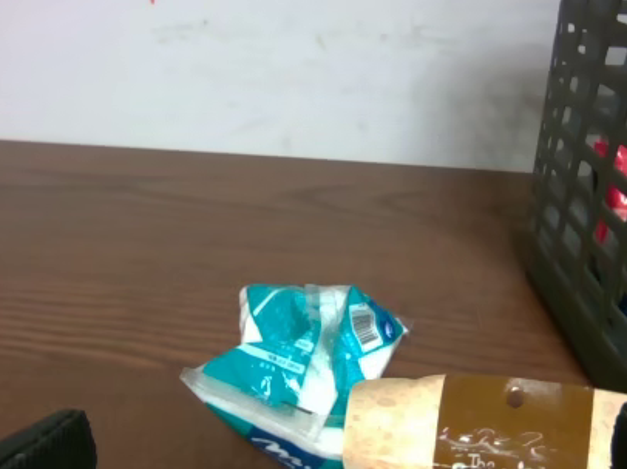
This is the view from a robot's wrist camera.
The fingertips will meet the brown packet after a gripper-frame move of 6.7 cm right, 10.6 cm down and 9.5 cm forward.
